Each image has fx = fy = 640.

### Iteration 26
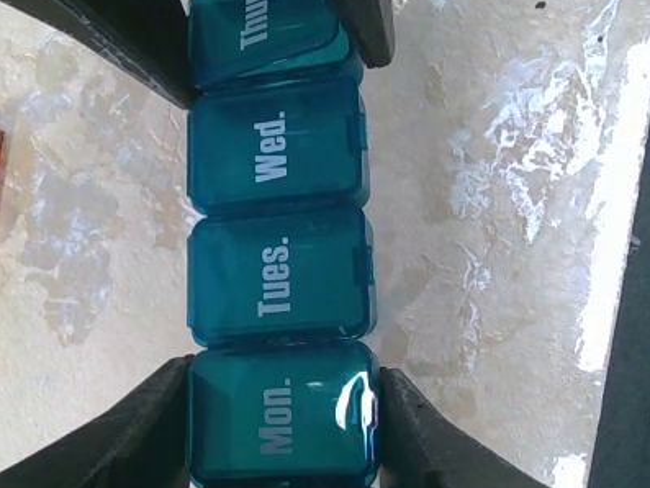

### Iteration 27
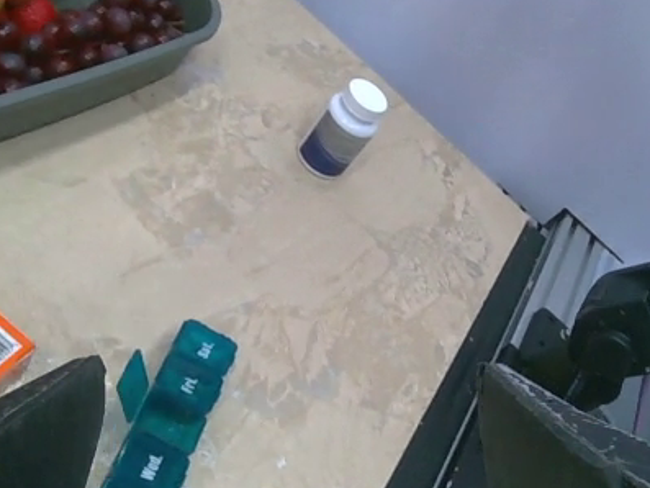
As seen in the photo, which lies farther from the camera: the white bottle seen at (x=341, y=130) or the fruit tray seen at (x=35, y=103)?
The white bottle is the more distant one.

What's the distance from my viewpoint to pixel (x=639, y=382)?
The depth is 66.6cm.

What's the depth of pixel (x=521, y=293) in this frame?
About 66.2cm.

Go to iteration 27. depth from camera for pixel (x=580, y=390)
51.0cm.

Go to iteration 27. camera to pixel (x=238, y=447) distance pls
It's roughly 40.7cm from the lens.

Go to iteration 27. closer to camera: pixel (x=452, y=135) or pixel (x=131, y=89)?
Pixel (x=131, y=89) is closest.

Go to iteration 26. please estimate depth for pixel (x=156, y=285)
I'd say 22.7cm.

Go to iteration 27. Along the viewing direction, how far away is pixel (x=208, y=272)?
Approximately 47.5cm.

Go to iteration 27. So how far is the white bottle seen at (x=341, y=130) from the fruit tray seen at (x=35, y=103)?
Around 24.6cm, point to point.

